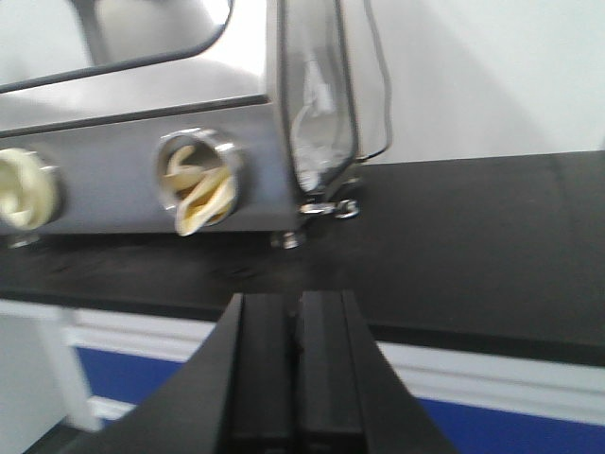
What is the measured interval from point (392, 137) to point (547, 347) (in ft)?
2.669

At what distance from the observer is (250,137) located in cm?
67.1

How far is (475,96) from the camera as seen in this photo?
1.067 meters

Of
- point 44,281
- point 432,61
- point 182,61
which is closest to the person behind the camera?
point 182,61

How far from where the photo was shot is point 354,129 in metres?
1.022

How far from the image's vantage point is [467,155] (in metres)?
1.115

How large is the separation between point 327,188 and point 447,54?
484mm

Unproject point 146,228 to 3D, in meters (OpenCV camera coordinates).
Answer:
(-0.252, 0.040, 0.803)

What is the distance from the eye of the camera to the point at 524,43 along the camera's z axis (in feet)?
3.273

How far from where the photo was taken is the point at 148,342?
652 millimetres

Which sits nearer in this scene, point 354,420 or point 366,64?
point 354,420

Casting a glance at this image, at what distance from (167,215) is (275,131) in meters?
0.243

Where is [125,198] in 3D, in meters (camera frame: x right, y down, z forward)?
(-0.287, -0.012, 0.795)

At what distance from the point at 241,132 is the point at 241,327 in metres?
0.587

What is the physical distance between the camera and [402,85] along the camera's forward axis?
3.675 ft

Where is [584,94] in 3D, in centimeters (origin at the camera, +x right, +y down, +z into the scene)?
(60.4, -23.1, 98.6)

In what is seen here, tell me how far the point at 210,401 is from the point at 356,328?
3.8 centimetres

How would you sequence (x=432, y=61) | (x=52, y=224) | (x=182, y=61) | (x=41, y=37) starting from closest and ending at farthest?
1. (x=182, y=61)
2. (x=52, y=224)
3. (x=432, y=61)
4. (x=41, y=37)

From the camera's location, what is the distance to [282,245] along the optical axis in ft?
2.376

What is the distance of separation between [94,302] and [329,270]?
0.337m

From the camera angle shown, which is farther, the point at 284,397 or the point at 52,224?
the point at 52,224

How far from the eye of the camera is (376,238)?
0.703m

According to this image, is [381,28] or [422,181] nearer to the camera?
[422,181]
